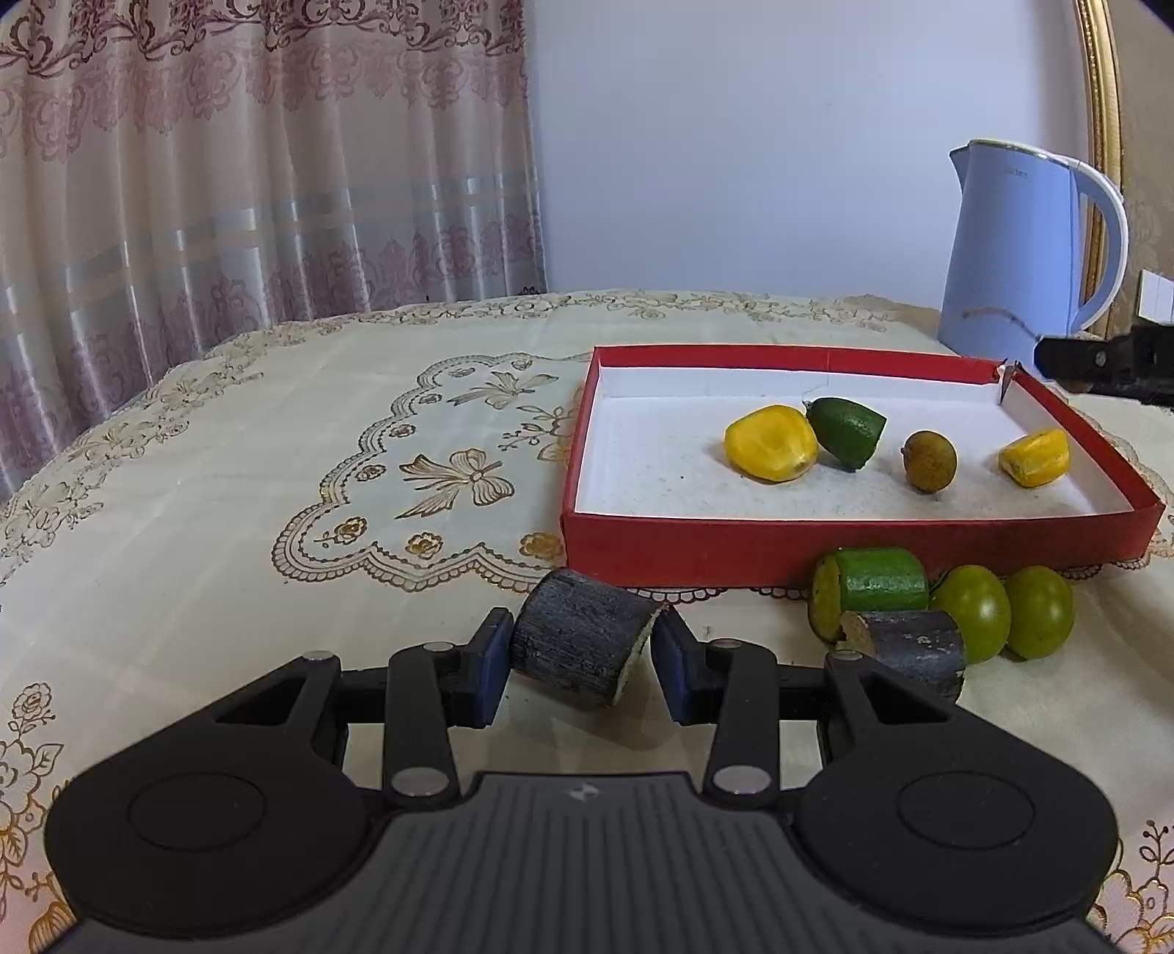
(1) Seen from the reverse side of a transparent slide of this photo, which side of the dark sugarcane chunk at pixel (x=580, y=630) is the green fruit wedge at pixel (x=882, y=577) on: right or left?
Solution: left
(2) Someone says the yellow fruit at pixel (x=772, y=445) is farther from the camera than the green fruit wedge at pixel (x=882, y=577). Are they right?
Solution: yes
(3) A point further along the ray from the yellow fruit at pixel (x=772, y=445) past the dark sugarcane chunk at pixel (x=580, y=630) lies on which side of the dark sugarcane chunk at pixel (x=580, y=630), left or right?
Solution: left
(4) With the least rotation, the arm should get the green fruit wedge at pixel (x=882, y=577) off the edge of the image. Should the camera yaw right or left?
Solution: left
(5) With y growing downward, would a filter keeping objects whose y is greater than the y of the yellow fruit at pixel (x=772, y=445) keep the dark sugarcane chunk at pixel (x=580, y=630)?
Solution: yes
